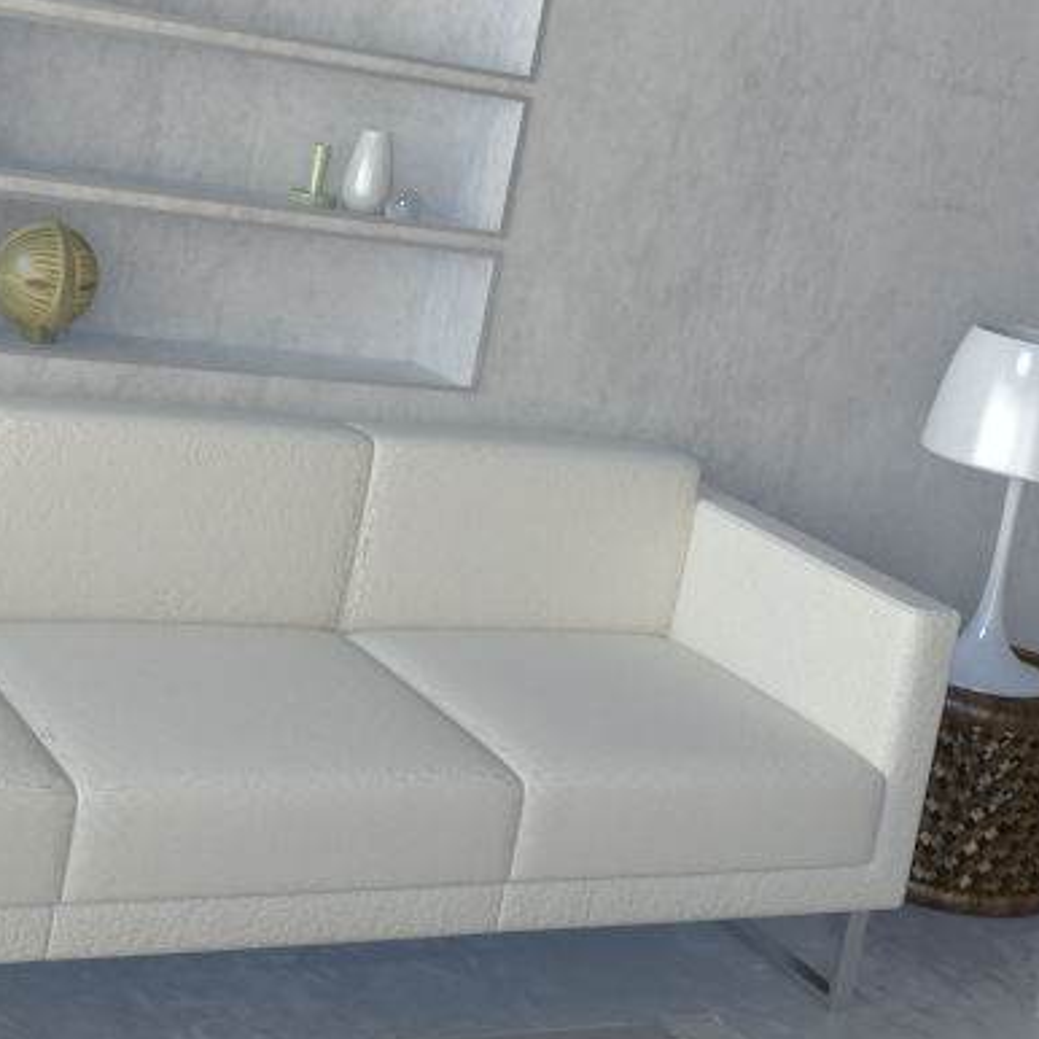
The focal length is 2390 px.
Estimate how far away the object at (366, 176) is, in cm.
376.7
